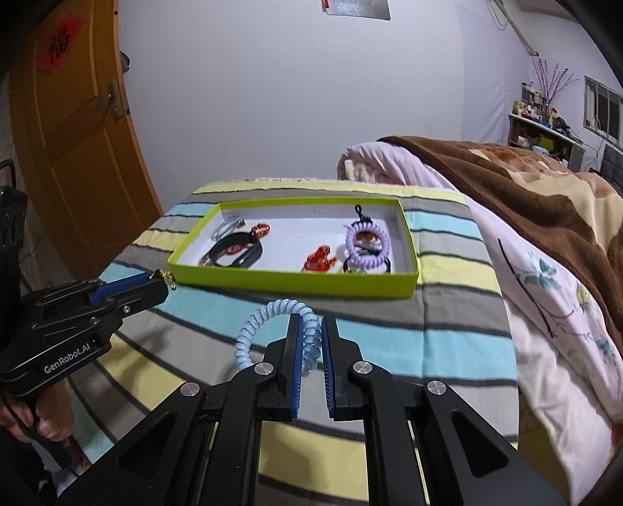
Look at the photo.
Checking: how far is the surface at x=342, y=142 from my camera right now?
128.7cm, roughly.
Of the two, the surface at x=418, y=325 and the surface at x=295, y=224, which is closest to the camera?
Looks like the surface at x=418, y=325.
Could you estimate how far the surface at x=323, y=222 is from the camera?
Close to 34.0cm.
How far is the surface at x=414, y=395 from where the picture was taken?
It's roughly 6.4cm from the lens.
